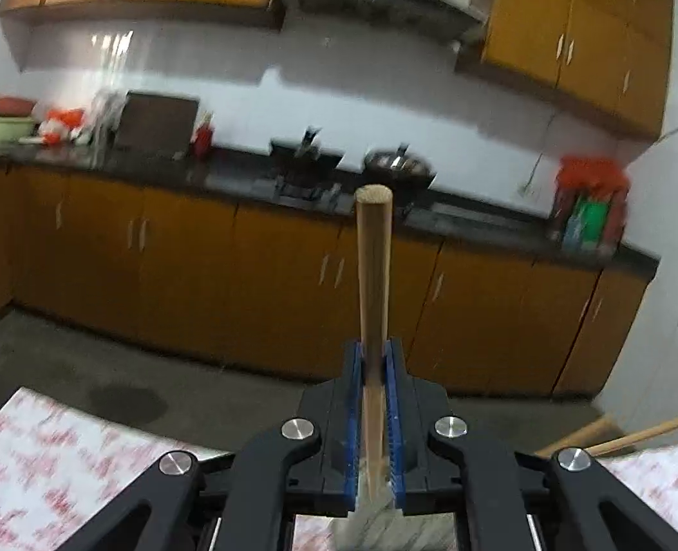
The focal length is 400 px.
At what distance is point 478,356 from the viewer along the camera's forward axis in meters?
1.59

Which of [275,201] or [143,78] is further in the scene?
[143,78]

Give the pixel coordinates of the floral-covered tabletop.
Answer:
(40, 483)

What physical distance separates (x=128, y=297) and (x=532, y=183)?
201.5 centimetres

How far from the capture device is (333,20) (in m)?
1.61

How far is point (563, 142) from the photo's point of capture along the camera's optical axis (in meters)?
1.83

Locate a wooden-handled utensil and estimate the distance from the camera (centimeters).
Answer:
(373, 271), 9.6 centimeters

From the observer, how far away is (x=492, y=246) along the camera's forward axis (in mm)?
1427

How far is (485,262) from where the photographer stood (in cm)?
144.7

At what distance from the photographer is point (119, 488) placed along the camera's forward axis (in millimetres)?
339

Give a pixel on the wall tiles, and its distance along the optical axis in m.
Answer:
(111, 52), 1.601 m

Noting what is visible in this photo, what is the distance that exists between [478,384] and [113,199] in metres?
1.68

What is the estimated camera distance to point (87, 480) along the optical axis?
0.33 metres

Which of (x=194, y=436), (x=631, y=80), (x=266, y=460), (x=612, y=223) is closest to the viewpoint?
(x=266, y=460)

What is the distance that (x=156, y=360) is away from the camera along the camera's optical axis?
151.9cm

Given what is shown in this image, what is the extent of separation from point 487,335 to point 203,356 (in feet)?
3.82

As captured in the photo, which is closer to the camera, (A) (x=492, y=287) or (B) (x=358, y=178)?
(A) (x=492, y=287)

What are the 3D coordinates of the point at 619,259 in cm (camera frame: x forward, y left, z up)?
(159.4, -136.6, 5.8)

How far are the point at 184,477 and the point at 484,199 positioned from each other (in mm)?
2055

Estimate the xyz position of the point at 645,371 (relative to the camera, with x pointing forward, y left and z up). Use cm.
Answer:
(144.4, -144.2, -48.9)
